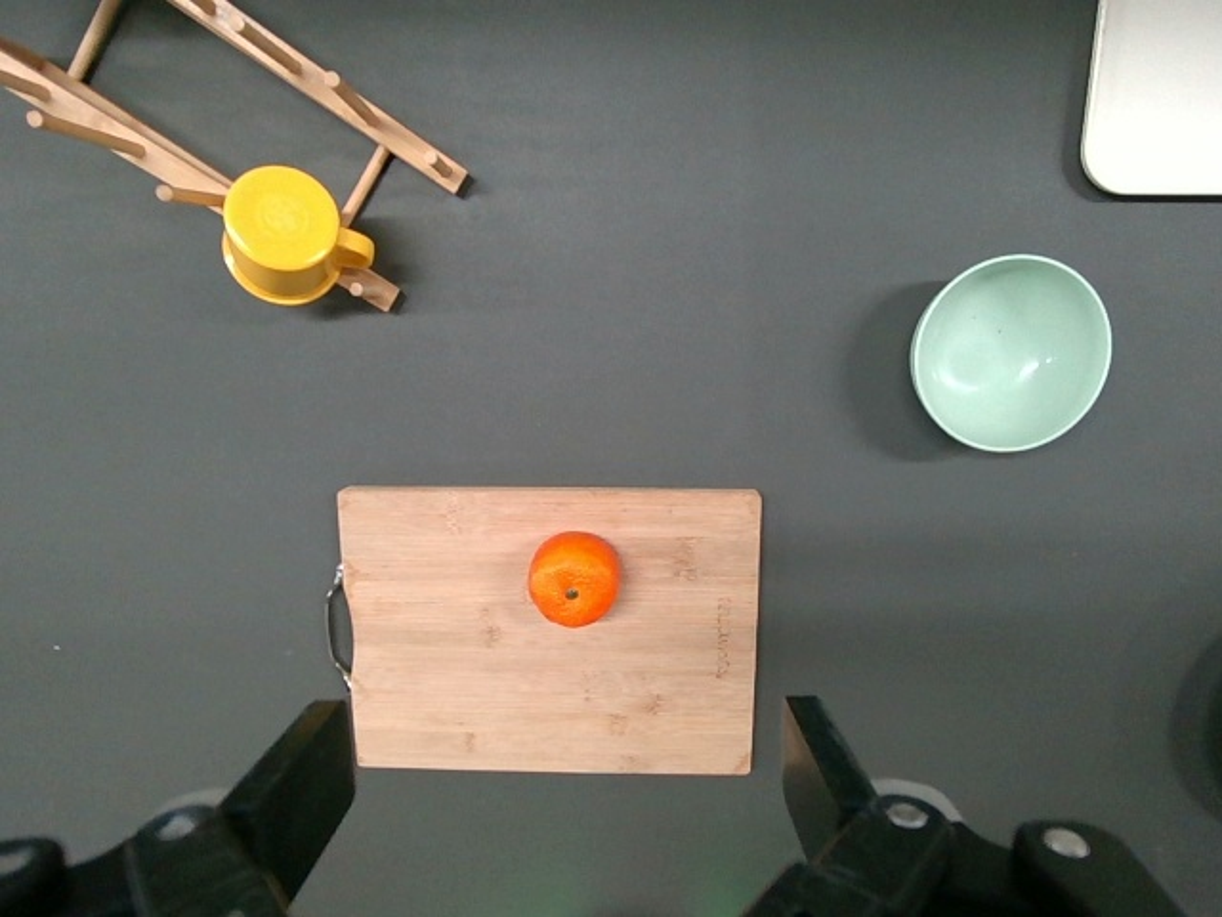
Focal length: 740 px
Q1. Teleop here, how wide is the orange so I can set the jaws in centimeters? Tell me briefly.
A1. The orange has a width of 6.6 cm.

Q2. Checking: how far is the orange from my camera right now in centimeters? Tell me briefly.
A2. Looking through the camera, the orange is about 54.0 cm away.

